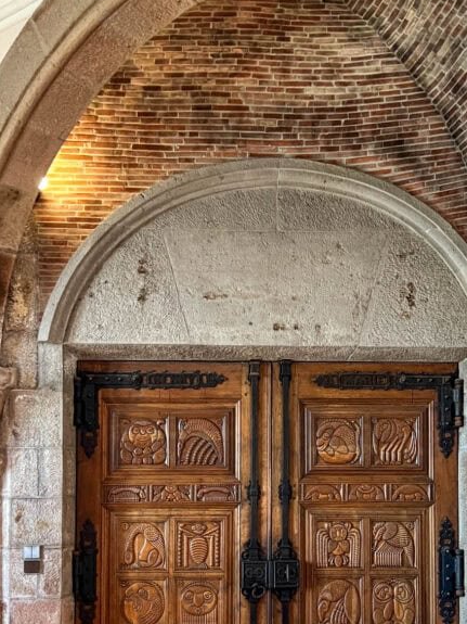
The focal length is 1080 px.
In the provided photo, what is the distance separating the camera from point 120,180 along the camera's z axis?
16.6 ft

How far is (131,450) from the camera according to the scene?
517 cm

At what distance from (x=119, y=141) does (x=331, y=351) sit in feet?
4.47

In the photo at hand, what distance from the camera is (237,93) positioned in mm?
4979

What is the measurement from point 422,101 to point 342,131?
39cm

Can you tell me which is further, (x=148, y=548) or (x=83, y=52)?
(x=148, y=548)

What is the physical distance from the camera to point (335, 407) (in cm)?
518

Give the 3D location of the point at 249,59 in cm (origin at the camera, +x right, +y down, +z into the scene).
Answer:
(7, -111, 488)

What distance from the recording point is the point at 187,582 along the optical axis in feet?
16.7

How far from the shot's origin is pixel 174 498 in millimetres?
5137

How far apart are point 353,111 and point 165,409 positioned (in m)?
1.65

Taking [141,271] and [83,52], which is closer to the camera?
[83,52]

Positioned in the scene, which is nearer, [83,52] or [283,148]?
[83,52]

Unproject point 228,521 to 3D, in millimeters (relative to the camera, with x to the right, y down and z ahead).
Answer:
(-27, 999, 5135)

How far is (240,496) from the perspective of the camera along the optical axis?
16.9 ft

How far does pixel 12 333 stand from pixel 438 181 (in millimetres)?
2094

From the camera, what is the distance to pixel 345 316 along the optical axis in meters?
5.02

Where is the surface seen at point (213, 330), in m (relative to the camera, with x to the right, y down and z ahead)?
(-0.09, 0.09, 5.01)

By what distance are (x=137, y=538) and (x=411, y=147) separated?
2.25m

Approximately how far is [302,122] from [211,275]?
820 millimetres

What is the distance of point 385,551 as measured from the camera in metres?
5.10
